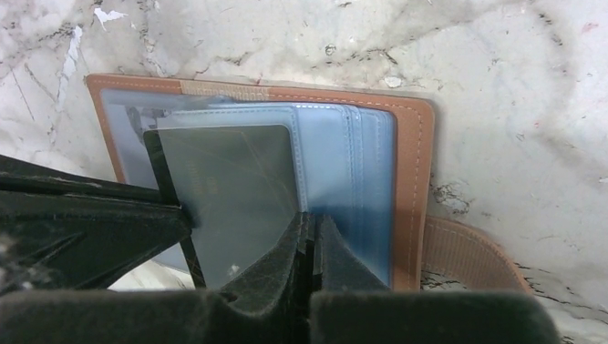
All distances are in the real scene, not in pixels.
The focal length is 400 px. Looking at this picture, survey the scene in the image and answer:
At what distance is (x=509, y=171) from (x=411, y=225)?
3.5 cm

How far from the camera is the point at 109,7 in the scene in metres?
0.173

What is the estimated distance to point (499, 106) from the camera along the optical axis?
108mm

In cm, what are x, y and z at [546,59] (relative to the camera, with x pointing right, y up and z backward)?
(6.3, 2.9, -9.8)

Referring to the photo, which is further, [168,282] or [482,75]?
[168,282]

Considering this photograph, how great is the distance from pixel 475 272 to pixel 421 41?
78 millimetres

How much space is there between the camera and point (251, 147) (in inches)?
5.77

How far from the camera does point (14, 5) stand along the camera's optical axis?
20.6 cm

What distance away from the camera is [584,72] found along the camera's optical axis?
95mm

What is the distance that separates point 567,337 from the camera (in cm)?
12.5

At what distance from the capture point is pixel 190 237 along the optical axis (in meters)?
0.173

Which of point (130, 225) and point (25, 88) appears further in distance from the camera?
point (25, 88)

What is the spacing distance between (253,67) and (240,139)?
0.088 ft

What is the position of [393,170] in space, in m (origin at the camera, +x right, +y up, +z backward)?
(0.029, 0.000, -0.127)

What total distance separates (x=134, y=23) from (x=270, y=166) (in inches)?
3.38

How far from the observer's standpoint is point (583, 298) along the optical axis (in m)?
0.117

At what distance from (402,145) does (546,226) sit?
50mm

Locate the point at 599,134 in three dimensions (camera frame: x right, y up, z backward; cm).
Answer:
(7.8, 1.0, -9.8)

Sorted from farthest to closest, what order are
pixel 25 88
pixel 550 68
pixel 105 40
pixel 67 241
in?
1. pixel 25 88
2. pixel 105 40
3. pixel 67 241
4. pixel 550 68

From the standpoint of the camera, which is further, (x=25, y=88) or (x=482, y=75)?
(x=25, y=88)

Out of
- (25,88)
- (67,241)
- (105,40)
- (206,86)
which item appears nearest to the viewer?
(67,241)

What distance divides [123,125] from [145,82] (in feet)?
0.078

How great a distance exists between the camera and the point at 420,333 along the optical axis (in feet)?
0.101
